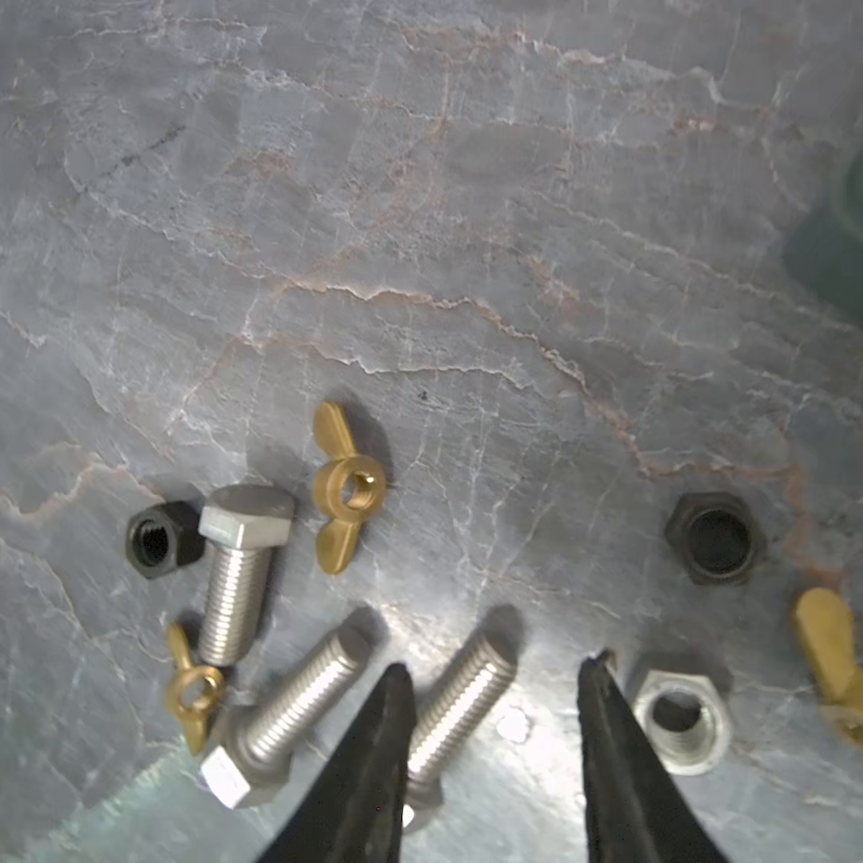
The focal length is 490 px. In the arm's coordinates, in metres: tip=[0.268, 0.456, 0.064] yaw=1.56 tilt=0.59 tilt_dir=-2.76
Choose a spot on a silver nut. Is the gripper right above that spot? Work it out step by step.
Silver nut: at (679, 721)
Spot straight below the gripper: (526, 611)
Error right in the image ≈ 0.041 m
Error up in the image ≈ -0.026 m
Image right, in the arm's axes = (cos(yaw), sin(yaw)) = (cos(1.56), sin(1.56)) = (0.011, 1.000)
Image up, in the arm's axes = (-sin(yaw), cos(yaw)) = (-1.000, 0.011)
Move = error right * image right + error up * image up = 0.041 * (0.011, 1.000) + (-0.026) * (-1.000, 0.011) = (0.026, 0.041) m
Goal = tip + move = (0.268, 0.456) + (0.026, 0.041) = (0.294, 0.497) m
Distance to move = sqrt(0.026^2 + 0.041^2) = 0.049 m
Lined up (within 0.02 m)? 0.049 >= 0.02, so no
